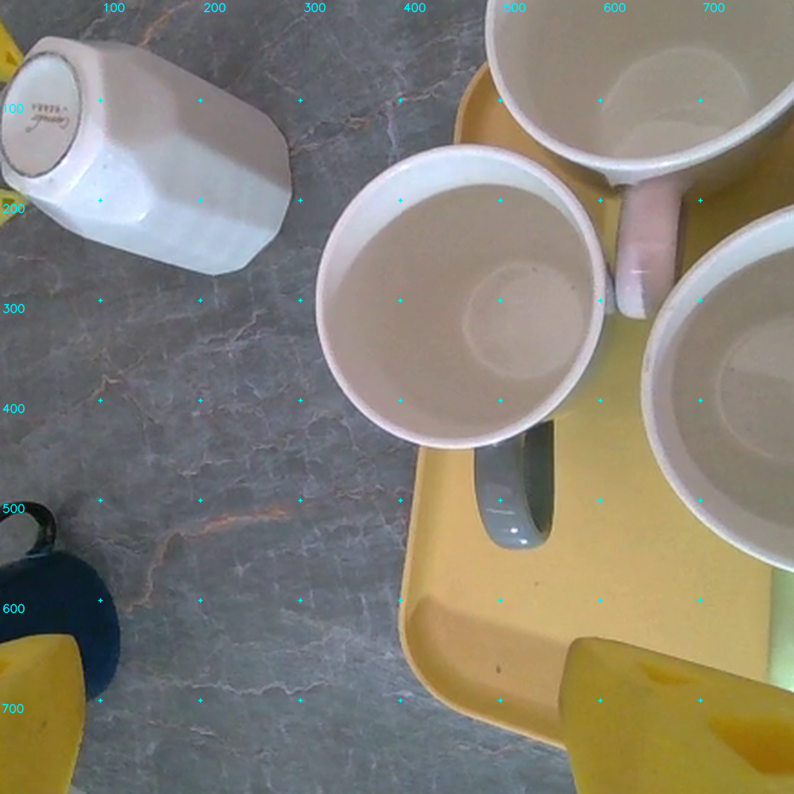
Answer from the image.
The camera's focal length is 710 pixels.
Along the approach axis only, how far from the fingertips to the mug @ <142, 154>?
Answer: 0.204 m.
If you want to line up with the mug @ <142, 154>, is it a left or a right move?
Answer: Left.
